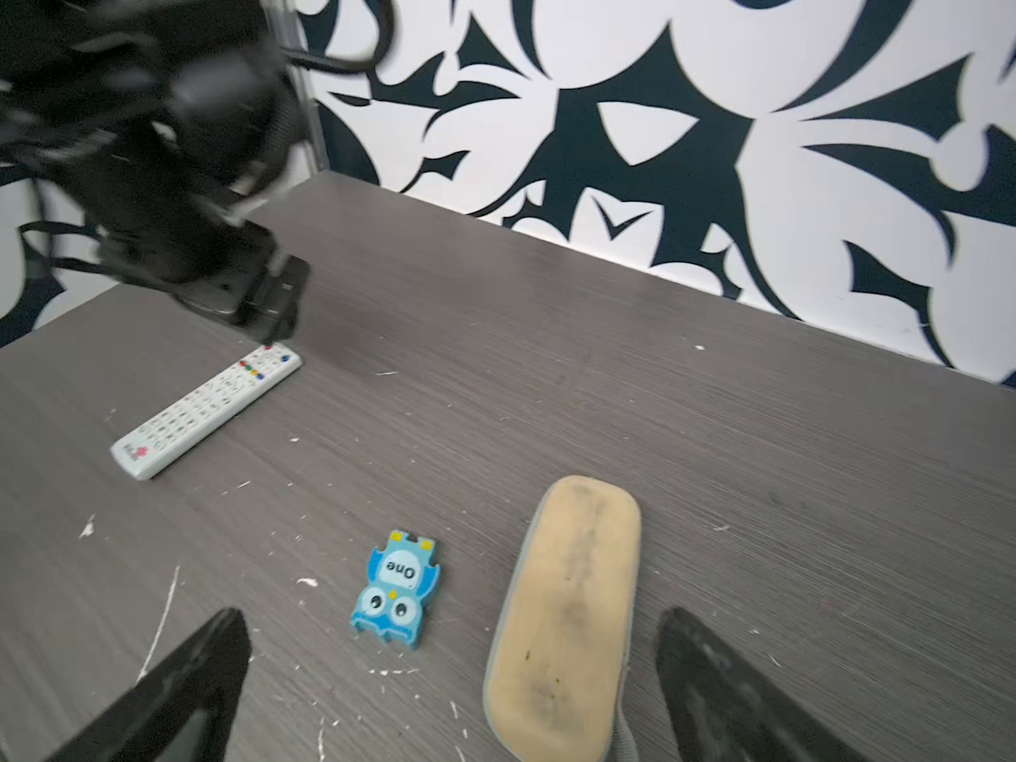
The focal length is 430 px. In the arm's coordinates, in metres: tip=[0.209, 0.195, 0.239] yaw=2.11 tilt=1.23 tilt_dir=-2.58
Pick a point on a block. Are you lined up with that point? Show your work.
Block: pixel (397, 588)
Going straight down, the gripper lands at: (475, 751)
Gap right in the image ≈ -0.052 m
Gap up in the image ≈ 0.086 m
Image right, in the arm's axes = (cos(yaw), sin(yaw)) = (cos(2.11), sin(2.11)) = (-0.513, 0.858)
Image up, in the arm's axes = (-sin(yaw), cos(yaw)) = (-0.858, -0.513)
Move = gap right * image right + gap up * image up = -0.052 * (-0.513, 0.858) + 0.086 * (-0.858, -0.513) = (-0.047, -0.089) m
Target = tip + move = (0.209, 0.195) + (-0.047, -0.089) = (0.162, 0.106) m
Length of the move = sqrt((-0.047)^2 + (-0.089)^2) = 0.101 m
Lined up (within 0.02 m)? 0.101 >= 0.02, so no
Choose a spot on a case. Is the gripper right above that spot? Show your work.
Case: pixel (566, 614)
Going straight down, the gripper lands at: (475, 751)
Gap right in the image ≈ 0.061 m
Gap up in the image ≈ 0.059 m
Image right, in the arm's axes = (cos(yaw), sin(yaw)) = (cos(2.11), sin(2.11)) = (-0.513, 0.858)
Image up, in the arm's axes = (-sin(yaw), cos(yaw)) = (-0.858, -0.513)
Move = gap right * image right + gap up * image up = 0.061 * (-0.513, 0.858) + 0.059 * (-0.858, -0.513) = (-0.082, 0.022) m
Target = tip + move = (0.209, 0.195) + (-0.082, 0.022) = (0.127, 0.217) m
Length of the move = sqrt((-0.082)^2 + 0.022^2) = 0.085 m
Lined up (within 0.02 m)? 0.085 >= 0.02, so no
